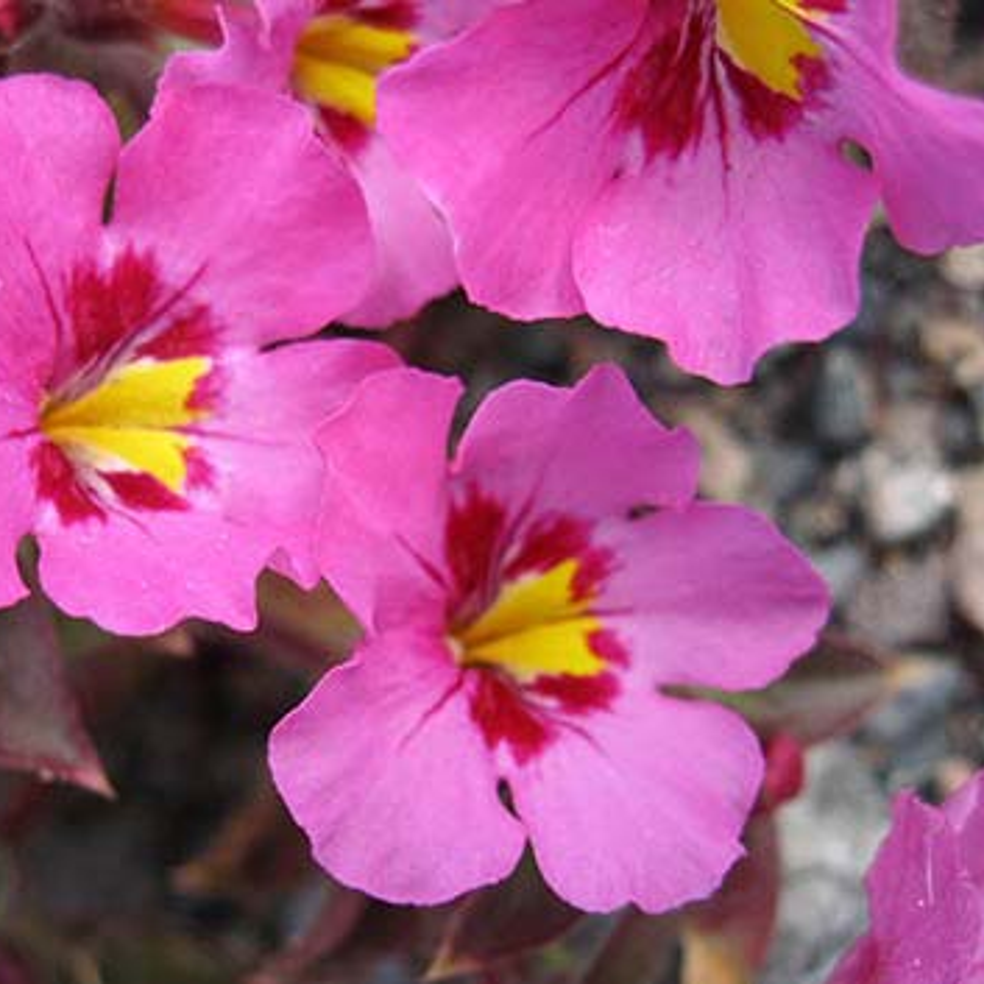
Straight-line distance, the flower center at (x=132, y=419) to the spot at pixel (x=662, y=1): 2cm.
The camera sees the flower center at (x=132, y=419) at a depth of 13cm.
In the real scene, the spot at pixel (x=204, y=572) and the spot at pixel (x=951, y=405) are separated by 5cm, point to point.
In camera coordinates, the pink flower at (x=533, y=648) has a depth of 13cm.
The camera sees the spot at pixel (x=951, y=405) at a depth of 16cm.
The distance of the spot at pixel (x=887, y=112) from the pink flower at (x=533, y=648) is about 2cm.
